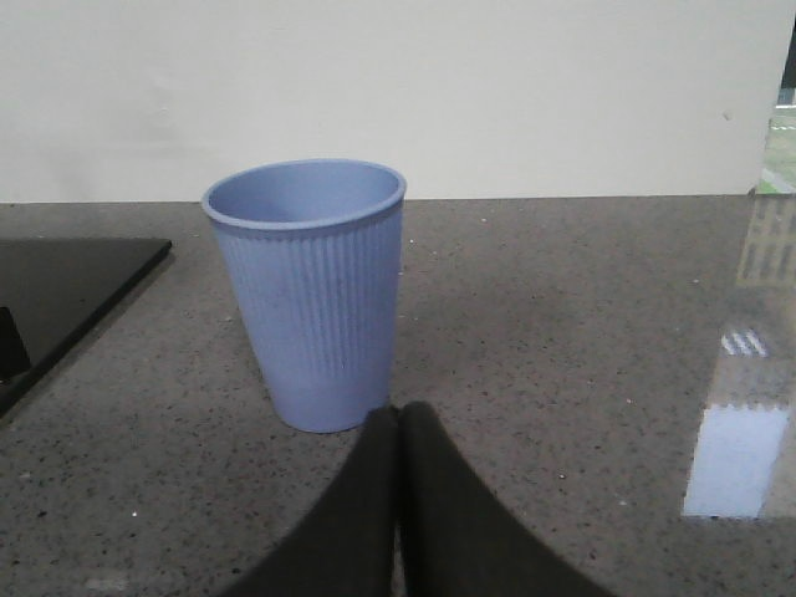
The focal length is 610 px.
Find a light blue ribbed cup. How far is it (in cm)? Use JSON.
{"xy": [307, 229], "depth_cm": 21.6}
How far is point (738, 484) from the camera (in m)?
0.240
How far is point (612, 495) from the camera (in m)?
0.237
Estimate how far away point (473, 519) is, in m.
0.075
